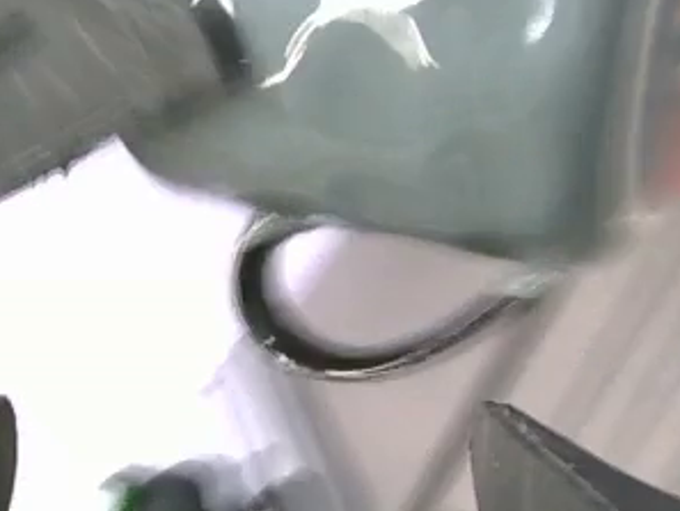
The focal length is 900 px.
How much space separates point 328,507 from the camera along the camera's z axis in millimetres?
558

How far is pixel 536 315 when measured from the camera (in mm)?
498

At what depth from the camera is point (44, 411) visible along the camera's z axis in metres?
0.775

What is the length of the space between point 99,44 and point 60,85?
0.039 feet

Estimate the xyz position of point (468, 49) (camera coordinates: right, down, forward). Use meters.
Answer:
(0.019, -0.031, 0.142)

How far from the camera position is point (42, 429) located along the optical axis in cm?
78.1

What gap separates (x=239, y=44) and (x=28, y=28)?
0.119 feet

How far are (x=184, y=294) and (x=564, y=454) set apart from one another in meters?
0.685

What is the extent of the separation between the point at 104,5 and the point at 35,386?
0.675 metres

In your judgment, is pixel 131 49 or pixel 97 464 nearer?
pixel 131 49

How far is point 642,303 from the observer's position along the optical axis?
44.7 cm

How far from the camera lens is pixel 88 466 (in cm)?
81.4

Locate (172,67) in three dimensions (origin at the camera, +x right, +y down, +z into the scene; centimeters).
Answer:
(-2.7, -3.0, 14.6)

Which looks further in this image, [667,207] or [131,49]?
[667,207]

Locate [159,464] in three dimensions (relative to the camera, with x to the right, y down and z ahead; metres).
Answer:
(-0.159, 0.183, 0.768)

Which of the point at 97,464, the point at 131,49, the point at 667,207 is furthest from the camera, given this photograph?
the point at 97,464

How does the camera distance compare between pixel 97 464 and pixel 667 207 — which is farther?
pixel 97 464

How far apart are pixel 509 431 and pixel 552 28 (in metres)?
0.059

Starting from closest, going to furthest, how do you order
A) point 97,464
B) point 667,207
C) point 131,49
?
point 131,49
point 667,207
point 97,464

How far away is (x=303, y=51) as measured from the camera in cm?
15.0

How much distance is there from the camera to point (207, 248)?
770mm

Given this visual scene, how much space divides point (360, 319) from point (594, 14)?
50.2 centimetres

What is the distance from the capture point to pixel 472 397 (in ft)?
1.662
